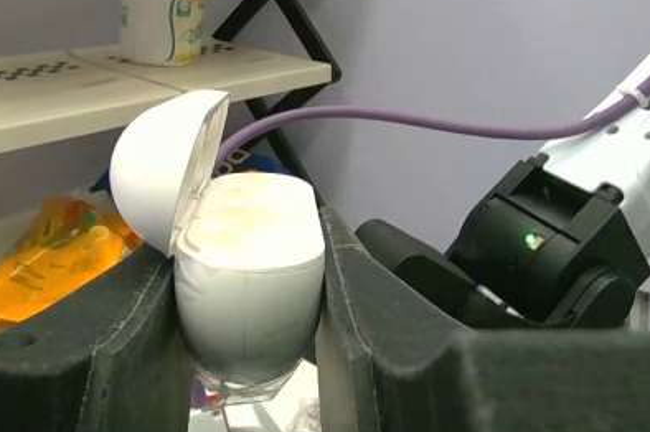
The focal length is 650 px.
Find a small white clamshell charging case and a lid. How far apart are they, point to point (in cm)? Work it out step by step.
Small white clamshell charging case: pixel (241, 236), depth ≈ 10.5 cm
Lid: pixel (165, 154), depth ≈ 10.2 cm
Offset in the image plane ≈ 1.8 cm
Depth offset = 10.5 - 10.2 = 0.3 cm
Distance = √(offset in the image plane² + depth offset²) = √(1.8² + 0.3²) = 1.8 cm
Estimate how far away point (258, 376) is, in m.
0.11
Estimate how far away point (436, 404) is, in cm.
4.1
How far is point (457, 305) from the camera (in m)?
0.29
